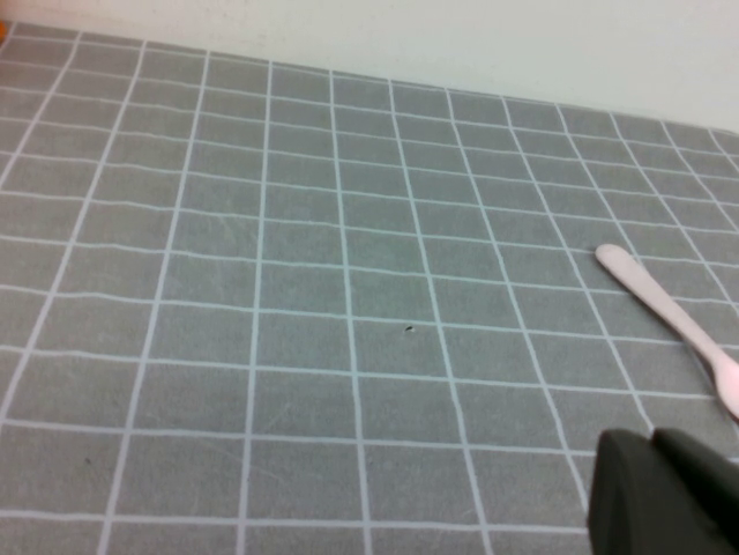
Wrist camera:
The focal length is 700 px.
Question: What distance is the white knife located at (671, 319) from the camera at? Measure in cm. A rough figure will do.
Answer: 41 cm

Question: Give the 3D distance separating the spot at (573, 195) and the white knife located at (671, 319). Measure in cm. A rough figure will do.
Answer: 12 cm

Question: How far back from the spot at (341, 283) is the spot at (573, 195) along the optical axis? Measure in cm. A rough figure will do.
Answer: 11 cm

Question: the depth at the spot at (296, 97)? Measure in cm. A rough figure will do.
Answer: 51 cm

